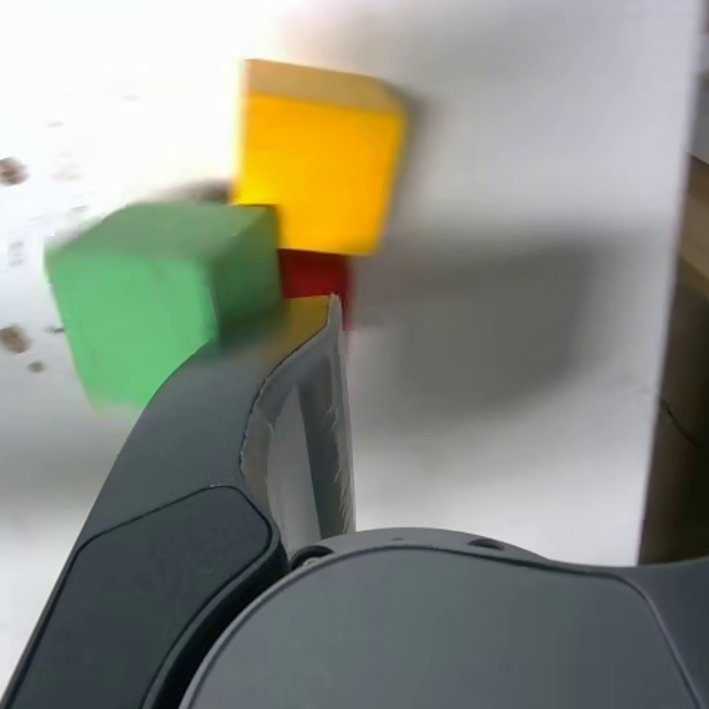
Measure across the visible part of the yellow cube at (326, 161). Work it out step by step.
True size ≈ 4.1 cm
Edges: (239, 149), (399, 172)
Size in pixels = sqrt((399 - 239)^2 + (172 - 149)^2) = 162 px
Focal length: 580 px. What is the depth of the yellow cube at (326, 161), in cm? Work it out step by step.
Distance from the camera = focal length * true size / size in pixels = 580 * 4.1 / 162 = 14.7 cm
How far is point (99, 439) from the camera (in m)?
0.250
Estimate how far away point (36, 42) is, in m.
0.157
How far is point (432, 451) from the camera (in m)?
0.279
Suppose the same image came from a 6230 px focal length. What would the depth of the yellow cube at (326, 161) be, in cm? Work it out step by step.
Distance from the camera = focal length * true size / size in pixels = 6230 * 4.1 / 162 = 157.7 cm
